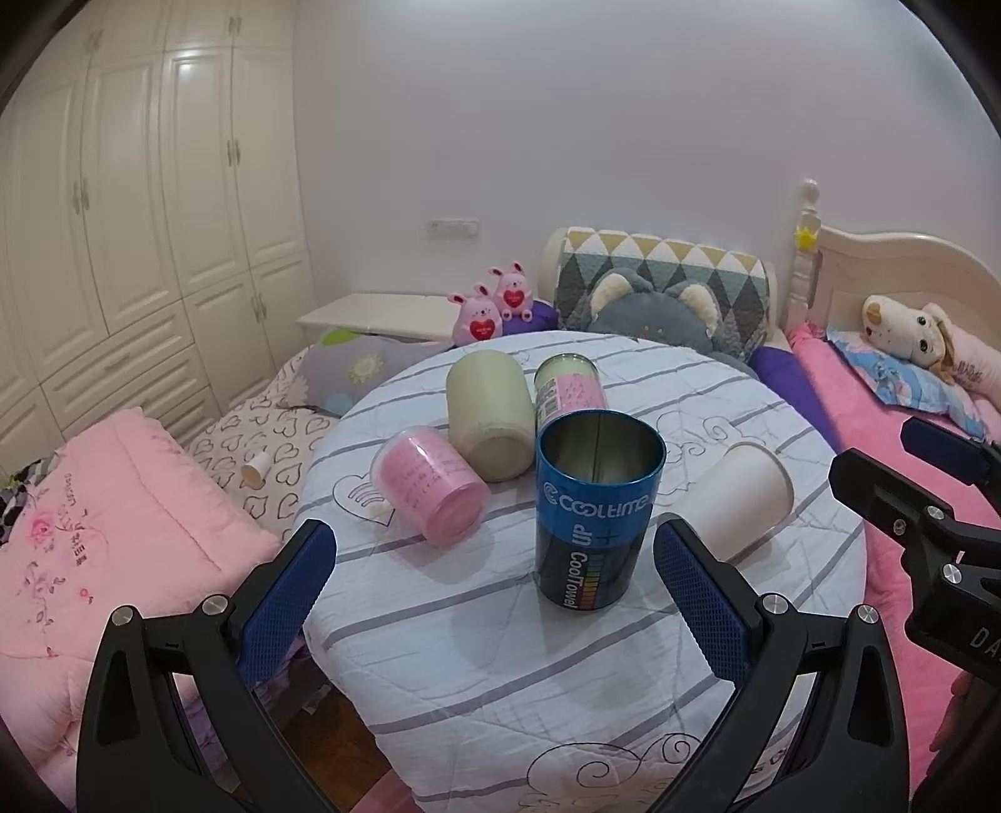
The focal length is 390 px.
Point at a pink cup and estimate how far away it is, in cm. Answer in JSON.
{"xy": [432, 491], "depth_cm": 24.0}
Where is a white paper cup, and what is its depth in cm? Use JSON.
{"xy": [741, 500], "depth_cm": 20.4}
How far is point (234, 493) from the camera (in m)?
0.89
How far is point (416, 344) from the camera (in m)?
1.23
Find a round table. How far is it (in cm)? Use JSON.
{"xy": [475, 675], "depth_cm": 17.8}
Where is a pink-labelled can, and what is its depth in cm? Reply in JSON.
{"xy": [569, 390], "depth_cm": 31.3}
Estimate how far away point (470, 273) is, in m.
1.50
